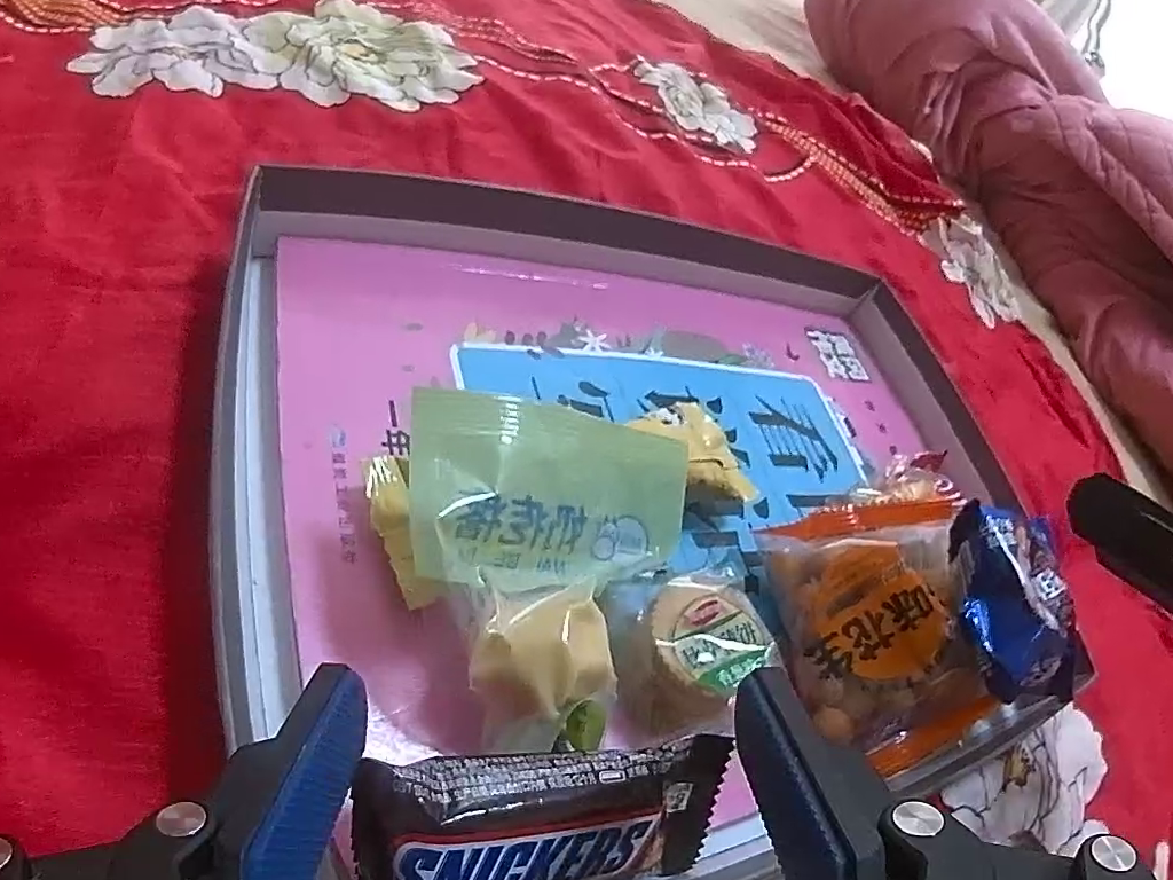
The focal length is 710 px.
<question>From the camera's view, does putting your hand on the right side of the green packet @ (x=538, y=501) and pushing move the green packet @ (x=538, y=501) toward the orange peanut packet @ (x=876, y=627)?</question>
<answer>no</answer>
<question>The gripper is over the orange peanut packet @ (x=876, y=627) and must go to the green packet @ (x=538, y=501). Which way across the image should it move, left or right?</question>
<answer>left</answer>
